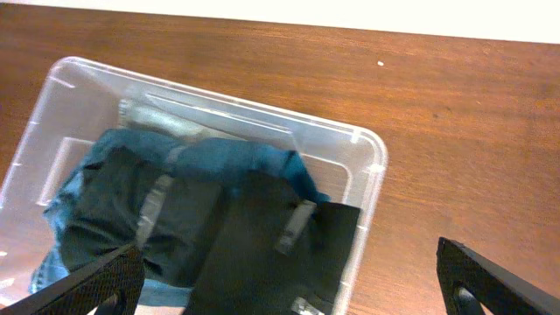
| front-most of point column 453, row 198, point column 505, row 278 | point column 505, row 278 |
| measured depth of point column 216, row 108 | 319mm |
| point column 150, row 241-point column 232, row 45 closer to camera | point column 150, row 241 |
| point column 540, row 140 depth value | 364mm |
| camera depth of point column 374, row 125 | 400mm |
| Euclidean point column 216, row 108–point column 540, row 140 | 412mm |
